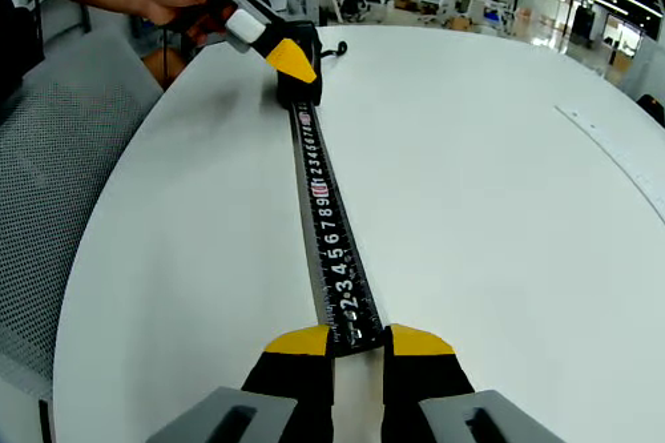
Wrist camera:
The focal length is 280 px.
The z-distance from the camera to the tape measure is 12.8 cm.
The real width of the tape measure is roughly 2.6 cm.
